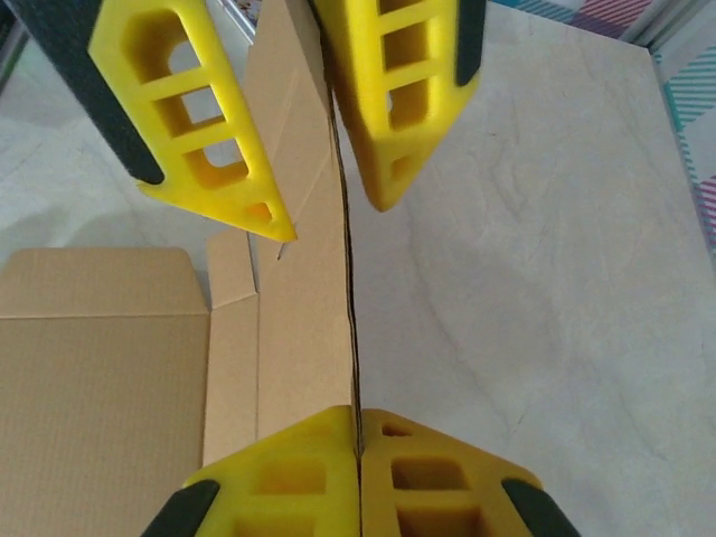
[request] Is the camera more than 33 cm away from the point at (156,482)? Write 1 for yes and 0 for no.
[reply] 0
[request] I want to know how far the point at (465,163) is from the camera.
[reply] ~44.6 cm.
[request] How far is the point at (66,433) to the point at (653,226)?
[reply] ~56.7 cm.
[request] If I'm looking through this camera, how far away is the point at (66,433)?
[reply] ~26.0 cm.
